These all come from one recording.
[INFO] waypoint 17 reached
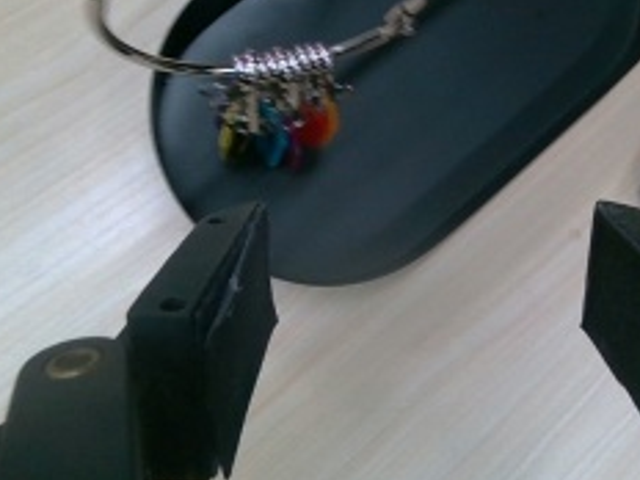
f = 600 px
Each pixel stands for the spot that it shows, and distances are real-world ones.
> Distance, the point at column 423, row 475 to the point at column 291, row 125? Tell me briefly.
approx 17.6 cm
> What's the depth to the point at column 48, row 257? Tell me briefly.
Depth: 27.0 cm.
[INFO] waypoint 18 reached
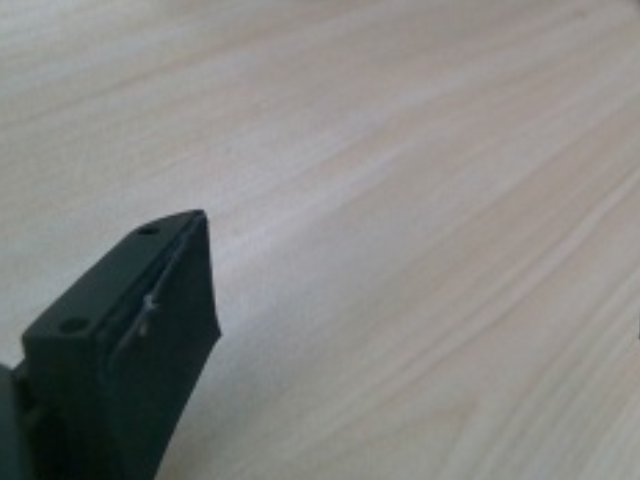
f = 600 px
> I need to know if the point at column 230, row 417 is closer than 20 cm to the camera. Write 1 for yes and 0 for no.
1
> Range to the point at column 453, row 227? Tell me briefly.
17.5 cm from the camera.
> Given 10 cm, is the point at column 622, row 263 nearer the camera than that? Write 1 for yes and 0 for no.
0
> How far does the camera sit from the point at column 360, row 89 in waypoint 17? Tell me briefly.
Maybe 29.2 cm.
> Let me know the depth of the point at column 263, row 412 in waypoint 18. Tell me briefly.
13.8 cm, roughly.
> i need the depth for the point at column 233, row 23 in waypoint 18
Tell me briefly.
I'd estimate 18.5 cm.
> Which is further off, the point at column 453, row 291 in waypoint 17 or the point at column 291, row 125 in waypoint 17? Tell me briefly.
It's the point at column 453, row 291 in waypoint 17.
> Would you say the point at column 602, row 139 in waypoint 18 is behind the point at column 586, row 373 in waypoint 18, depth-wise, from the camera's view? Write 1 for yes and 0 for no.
1
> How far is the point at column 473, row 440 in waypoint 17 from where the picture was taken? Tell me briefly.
Roughly 29.2 cm from the viewpoint.
